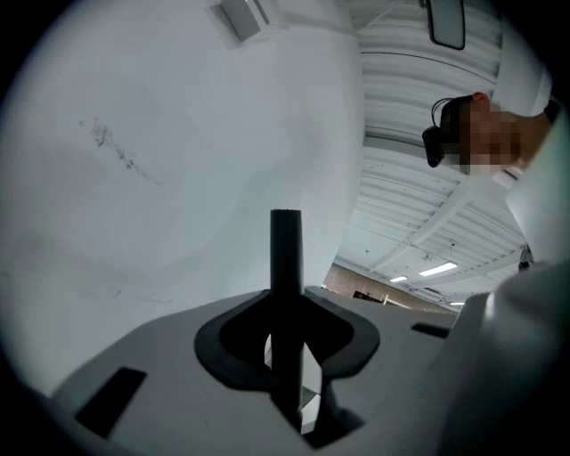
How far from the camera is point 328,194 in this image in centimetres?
63.4

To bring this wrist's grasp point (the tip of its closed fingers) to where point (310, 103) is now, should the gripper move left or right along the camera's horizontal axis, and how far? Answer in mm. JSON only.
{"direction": "right", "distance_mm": 59}

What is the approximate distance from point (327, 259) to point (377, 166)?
145.8 cm

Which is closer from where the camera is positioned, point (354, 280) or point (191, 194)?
point (191, 194)

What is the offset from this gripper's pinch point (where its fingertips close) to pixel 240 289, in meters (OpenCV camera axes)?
(-0.118, 0.104, 0.194)

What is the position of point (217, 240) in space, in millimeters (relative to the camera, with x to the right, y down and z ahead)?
(-114, 25, 212)

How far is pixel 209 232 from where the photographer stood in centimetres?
19.5

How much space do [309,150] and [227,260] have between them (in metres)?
0.360

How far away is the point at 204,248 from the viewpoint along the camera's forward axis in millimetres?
194

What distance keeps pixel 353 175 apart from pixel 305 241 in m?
0.908

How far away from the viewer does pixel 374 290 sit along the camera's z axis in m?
5.173

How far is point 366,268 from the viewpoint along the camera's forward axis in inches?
205.67

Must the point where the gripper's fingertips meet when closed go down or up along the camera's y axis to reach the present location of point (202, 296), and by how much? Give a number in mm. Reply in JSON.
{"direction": "down", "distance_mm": 78}

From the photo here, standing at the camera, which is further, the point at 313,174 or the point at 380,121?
the point at 380,121

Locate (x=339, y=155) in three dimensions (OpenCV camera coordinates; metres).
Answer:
(0.281, -0.368, 0.622)

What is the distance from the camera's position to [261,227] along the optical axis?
299 millimetres

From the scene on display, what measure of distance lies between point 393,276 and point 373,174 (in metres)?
4.934

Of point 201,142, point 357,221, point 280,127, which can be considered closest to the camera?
point 201,142

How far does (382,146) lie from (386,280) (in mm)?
6152

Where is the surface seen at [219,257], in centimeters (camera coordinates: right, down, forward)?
(-11.9, 5.7, 22.5)

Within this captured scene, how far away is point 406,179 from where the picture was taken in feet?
4.600

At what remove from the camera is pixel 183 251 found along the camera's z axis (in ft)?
0.540

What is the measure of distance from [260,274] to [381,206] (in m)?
2.614

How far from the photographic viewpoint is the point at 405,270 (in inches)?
137.84

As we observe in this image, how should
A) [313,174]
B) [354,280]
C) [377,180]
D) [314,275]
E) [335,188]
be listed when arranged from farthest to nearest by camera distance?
[354,280] > [377,180] > [314,275] > [335,188] > [313,174]

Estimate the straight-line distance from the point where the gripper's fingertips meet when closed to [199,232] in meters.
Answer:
0.159

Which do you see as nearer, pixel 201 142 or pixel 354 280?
pixel 201 142
